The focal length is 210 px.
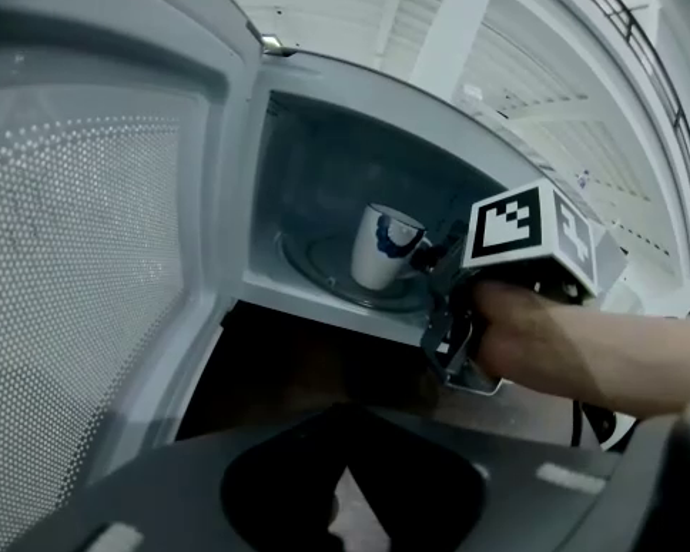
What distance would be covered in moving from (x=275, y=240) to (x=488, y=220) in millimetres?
248

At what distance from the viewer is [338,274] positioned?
27.7cm

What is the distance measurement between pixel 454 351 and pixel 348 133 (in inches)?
14.78

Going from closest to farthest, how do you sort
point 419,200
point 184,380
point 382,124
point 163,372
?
point 163,372
point 184,380
point 382,124
point 419,200

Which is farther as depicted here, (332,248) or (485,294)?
(332,248)

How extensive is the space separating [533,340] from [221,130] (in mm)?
235

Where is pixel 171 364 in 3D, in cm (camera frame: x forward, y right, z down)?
(11.1, -11.4, 5.5)

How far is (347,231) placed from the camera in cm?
42.2

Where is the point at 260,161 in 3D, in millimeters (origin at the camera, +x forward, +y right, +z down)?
(167, -70, -97)

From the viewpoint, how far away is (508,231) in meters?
0.134

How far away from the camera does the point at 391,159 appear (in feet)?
1.200

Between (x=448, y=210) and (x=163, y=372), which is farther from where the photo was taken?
(x=448, y=210)

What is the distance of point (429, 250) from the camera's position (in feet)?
0.796

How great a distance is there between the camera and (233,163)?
5.31 inches

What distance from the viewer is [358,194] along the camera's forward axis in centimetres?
40.9

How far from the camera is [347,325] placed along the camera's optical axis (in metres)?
0.230

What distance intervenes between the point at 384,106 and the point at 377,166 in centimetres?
25.9

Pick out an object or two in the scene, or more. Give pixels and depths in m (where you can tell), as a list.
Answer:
- glass turntable [322, 278]
- white cup [382, 246]: 0.222 m
